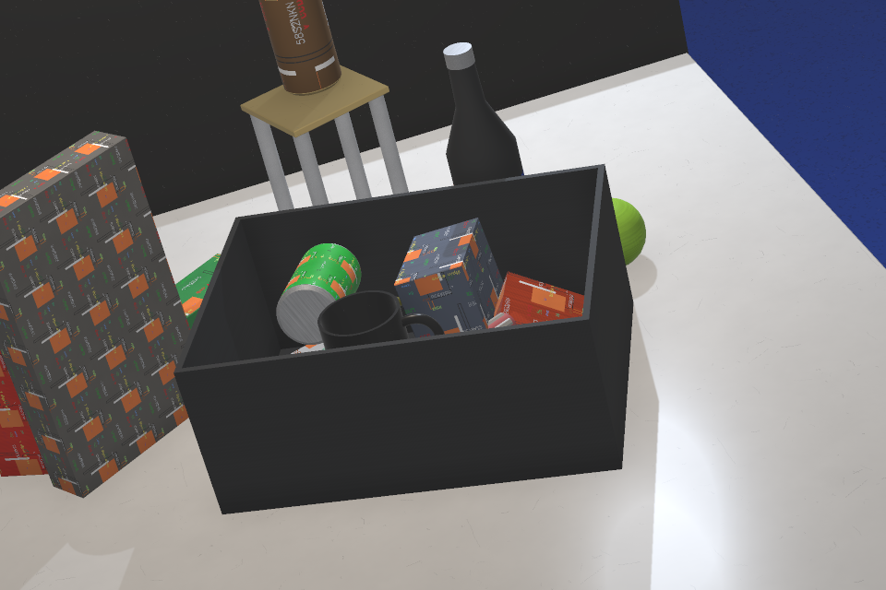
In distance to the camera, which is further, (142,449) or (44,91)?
(44,91)

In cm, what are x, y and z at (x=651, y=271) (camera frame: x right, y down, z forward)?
(22.7, -2.6, 229.1)

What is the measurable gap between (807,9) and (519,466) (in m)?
3.04

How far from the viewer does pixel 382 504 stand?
6.652 ft

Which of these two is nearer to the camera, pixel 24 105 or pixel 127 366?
pixel 127 366

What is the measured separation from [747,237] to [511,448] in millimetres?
464

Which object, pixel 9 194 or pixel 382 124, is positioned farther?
pixel 382 124

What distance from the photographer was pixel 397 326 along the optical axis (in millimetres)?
2006

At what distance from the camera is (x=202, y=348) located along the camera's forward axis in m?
2.06

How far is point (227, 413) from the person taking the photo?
6.587 ft

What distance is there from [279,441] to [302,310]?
151mm

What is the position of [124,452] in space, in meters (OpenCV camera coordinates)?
(-0.331, 0.164, 2.184)

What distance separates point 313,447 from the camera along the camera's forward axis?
2018 millimetres

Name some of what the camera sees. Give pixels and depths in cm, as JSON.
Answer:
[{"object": "can", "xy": [317, 290], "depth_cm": 209.1}]

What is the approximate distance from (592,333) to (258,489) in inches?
14.87

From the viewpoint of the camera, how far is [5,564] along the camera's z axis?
208.4 cm

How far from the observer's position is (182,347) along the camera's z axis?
2.22m

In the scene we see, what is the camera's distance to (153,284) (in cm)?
217.1
